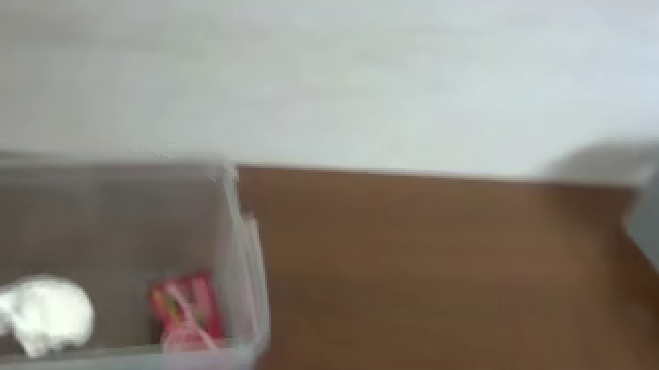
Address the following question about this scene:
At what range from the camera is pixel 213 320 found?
1.411 feet

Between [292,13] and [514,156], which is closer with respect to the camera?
[292,13]

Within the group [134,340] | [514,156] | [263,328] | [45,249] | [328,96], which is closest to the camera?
[263,328]

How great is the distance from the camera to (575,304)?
543mm

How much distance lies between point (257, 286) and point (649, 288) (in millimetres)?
367

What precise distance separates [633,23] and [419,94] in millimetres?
183

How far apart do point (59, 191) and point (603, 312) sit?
1.396 feet

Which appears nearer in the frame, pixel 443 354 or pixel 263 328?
pixel 263 328

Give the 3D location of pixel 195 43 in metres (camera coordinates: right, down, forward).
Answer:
(-0.118, -0.123, 0.574)

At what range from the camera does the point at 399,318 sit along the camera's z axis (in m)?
0.500

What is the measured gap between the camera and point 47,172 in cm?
43.5

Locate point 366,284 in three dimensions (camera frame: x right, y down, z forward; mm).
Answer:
(28, 79, 528)

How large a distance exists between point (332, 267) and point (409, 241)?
81mm

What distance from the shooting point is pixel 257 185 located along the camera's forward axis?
620 mm

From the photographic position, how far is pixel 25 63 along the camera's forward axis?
565mm

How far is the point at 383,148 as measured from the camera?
650 mm

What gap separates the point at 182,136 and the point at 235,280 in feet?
0.813

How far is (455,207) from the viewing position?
25.01 inches

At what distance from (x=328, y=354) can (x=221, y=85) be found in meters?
0.269

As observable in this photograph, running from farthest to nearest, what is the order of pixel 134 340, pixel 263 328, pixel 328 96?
pixel 328 96, pixel 134 340, pixel 263 328

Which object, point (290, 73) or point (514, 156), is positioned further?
point (514, 156)

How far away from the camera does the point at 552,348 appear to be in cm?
49.8

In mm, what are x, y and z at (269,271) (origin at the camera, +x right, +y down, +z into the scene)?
(-49, 70, 522)
